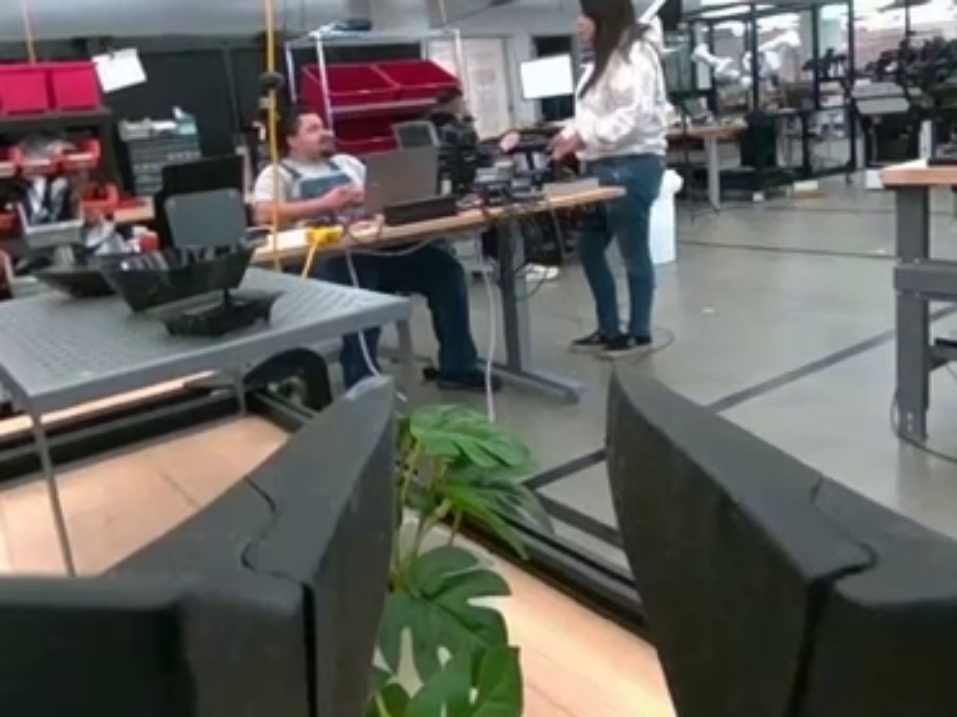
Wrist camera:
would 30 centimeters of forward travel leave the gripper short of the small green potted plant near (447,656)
no
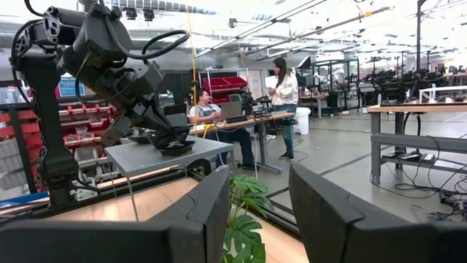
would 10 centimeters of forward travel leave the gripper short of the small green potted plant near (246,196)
yes
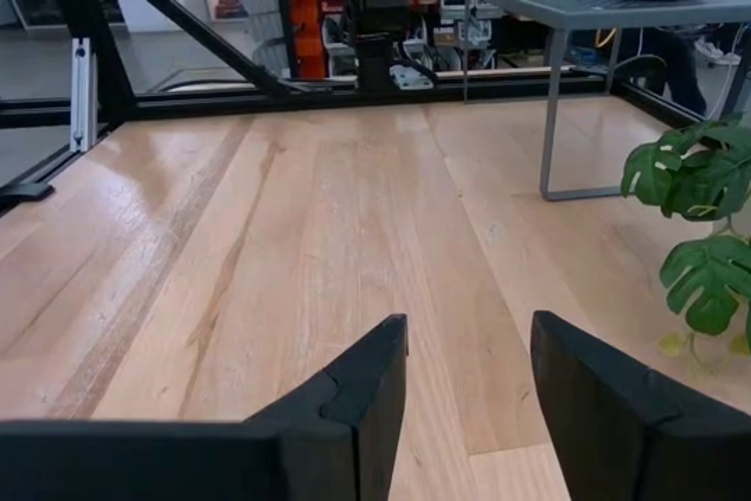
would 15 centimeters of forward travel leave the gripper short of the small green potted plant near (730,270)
no
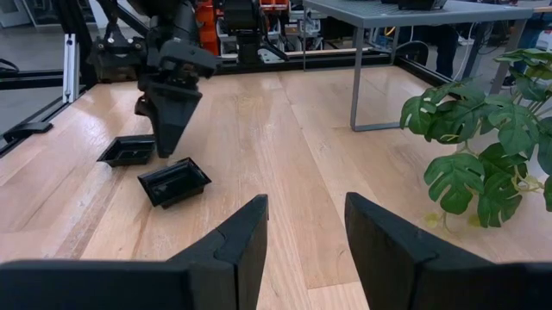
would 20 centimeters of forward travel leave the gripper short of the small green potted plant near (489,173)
no
